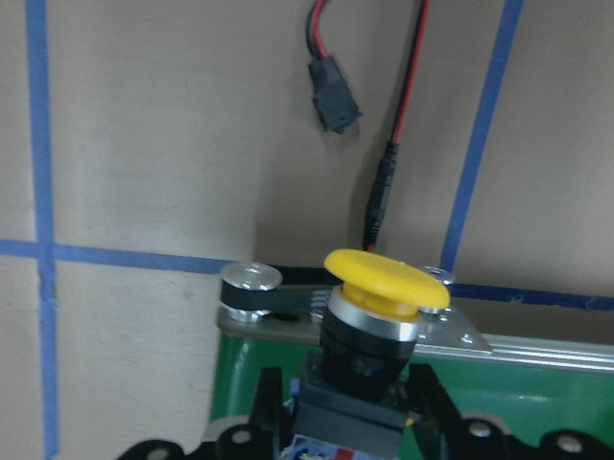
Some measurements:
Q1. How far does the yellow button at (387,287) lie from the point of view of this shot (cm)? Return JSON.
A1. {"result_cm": 14.1}

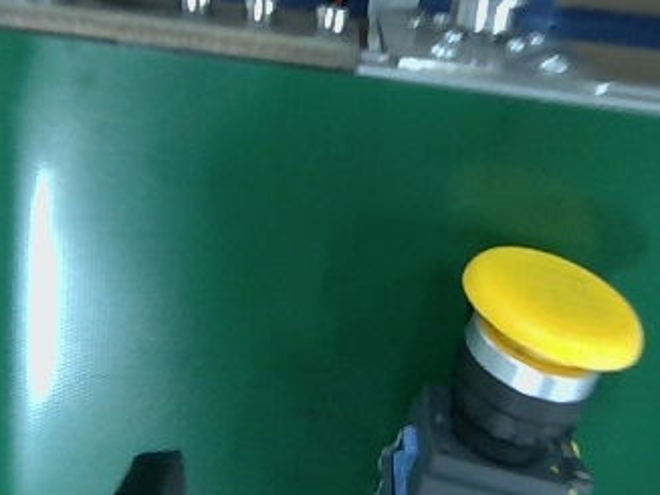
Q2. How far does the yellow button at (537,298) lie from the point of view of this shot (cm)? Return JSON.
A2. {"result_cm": 19.3}

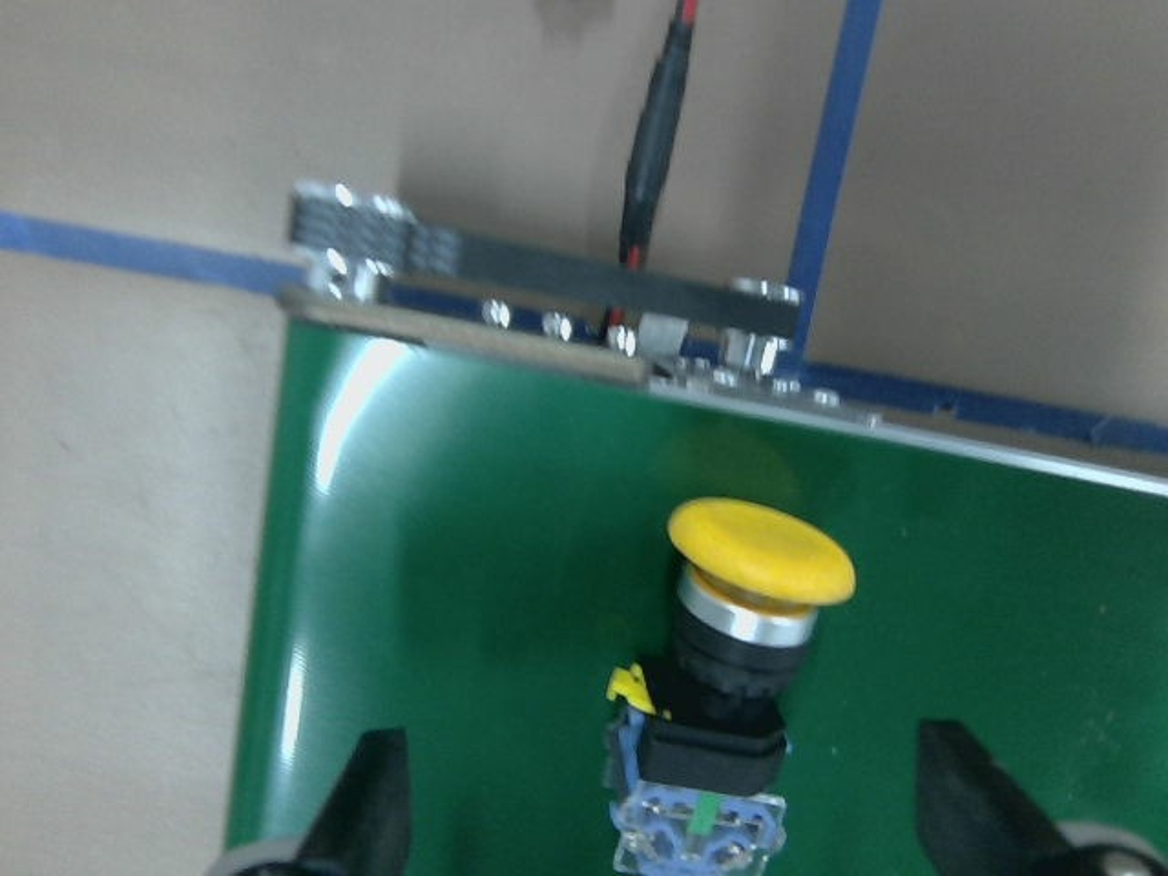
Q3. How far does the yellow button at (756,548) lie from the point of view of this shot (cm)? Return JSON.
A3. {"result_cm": 18.0}

